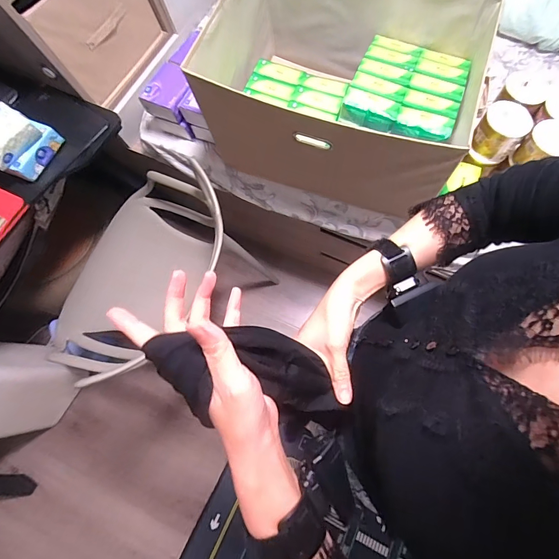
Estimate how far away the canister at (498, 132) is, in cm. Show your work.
Opposite edges: (519, 104), (483, 164)
Real span ≈ 17.0 cm
Apparent span = √((519 − 483)² + (164 − 104)²) = 70 px
Focal length ≈ 350 px
Distance from the camera = focal length × real span ÷ apparent span = 350 × 17.0 ÷ 70 = 85.0 cm
